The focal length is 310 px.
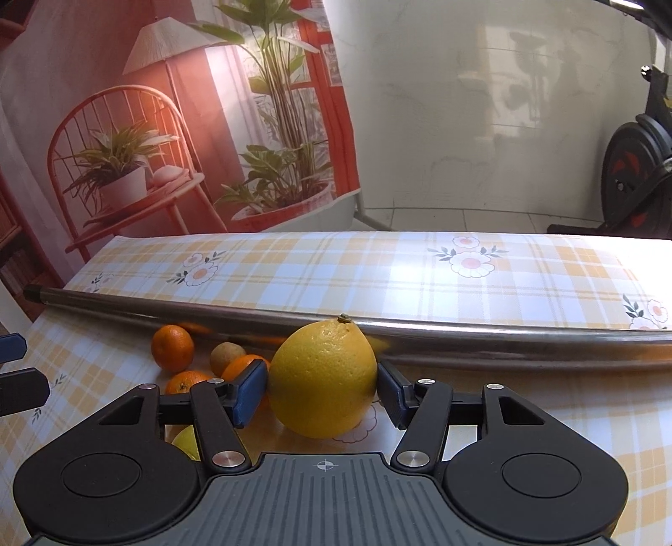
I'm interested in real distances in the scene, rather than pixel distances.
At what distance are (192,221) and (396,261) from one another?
741 mm

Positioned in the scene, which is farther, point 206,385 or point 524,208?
point 524,208

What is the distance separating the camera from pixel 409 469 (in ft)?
0.178

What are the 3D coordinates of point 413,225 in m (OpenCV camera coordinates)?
(0.357, -0.270, 1.190)

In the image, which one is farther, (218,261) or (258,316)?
(218,261)

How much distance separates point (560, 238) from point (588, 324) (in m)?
0.124

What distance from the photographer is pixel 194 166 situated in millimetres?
760

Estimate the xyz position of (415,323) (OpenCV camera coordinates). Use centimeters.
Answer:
(5.3, 1.7, 17.4)

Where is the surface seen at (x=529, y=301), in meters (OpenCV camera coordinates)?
(0.154, 0.006, 0.198)

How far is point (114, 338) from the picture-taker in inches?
10.46

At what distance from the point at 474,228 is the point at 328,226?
1.862 feet

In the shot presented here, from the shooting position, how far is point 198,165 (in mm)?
763

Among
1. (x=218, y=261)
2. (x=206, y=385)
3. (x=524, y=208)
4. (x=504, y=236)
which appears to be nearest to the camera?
(x=206, y=385)

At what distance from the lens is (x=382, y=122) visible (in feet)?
3.375

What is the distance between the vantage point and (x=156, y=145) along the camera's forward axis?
0.670 m

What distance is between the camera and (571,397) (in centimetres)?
13.4

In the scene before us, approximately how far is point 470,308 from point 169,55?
858 mm

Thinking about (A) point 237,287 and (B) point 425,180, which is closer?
(A) point 237,287

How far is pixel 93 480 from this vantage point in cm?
4.0

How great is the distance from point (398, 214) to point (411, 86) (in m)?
0.535

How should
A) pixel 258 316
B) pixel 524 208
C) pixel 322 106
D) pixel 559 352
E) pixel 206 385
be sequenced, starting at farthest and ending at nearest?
pixel 524 208 → pixel 322 106 → pixel 258 316 → pixel 559 352 → pixel 206 385

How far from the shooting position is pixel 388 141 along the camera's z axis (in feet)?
3.518

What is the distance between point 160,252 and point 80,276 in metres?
0.188
